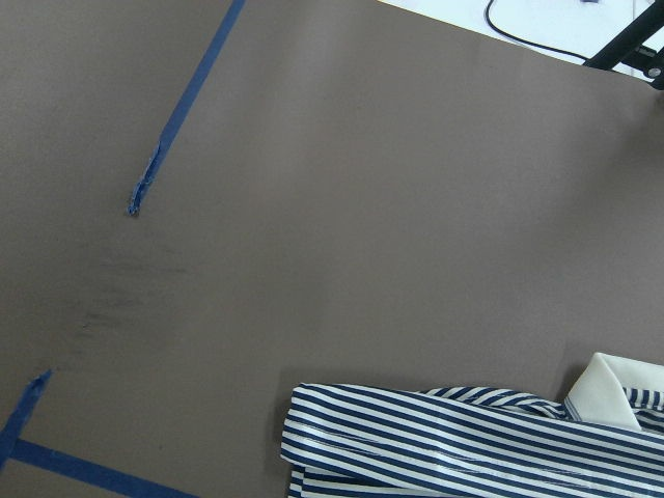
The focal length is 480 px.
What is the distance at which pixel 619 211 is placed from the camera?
36.4 cm

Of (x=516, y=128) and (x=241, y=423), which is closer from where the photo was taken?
(x=241, y=423)

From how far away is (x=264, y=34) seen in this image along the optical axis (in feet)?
1.27

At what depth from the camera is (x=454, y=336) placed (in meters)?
0.31

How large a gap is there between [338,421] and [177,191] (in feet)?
0.59

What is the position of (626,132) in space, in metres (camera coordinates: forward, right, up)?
(0.395, 0.241, 0.098)

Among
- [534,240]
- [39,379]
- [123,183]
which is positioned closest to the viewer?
[39,379]

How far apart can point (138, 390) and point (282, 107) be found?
219mm

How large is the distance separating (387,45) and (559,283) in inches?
9.15

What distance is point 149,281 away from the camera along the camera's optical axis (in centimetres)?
29.8

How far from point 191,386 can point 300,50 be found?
0.878 feet

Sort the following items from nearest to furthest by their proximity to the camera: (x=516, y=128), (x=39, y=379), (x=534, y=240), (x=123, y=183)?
(x=39, y=379) < (x=123, y=183) < (x=534, y=240) < (x=516, y=128)

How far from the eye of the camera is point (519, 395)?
0.30 metres

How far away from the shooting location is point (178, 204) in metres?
0.32

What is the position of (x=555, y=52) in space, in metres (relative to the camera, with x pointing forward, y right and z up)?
(0.560, 0.259, 0.232)

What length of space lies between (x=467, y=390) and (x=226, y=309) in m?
0.16

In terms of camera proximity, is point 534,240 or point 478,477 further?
point 534,240

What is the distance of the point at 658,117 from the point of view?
0.41m

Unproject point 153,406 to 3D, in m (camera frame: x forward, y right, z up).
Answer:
(0.271, -0.101, -0.087)

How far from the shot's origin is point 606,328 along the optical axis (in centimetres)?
32.6

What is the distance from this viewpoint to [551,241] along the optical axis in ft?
1.14

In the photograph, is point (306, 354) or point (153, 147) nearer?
point (306, 354)

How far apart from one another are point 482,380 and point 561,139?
0.21 metres
